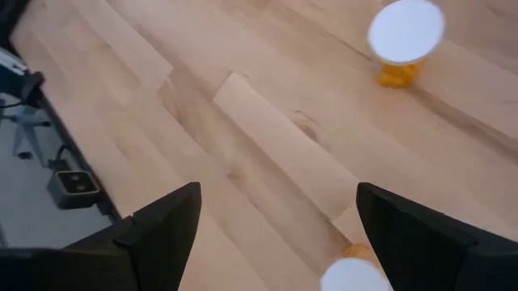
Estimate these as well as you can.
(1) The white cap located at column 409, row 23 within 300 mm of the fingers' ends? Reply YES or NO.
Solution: YES
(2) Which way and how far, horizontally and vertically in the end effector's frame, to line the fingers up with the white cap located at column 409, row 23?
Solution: 91 mm to the right, then 72 mm up
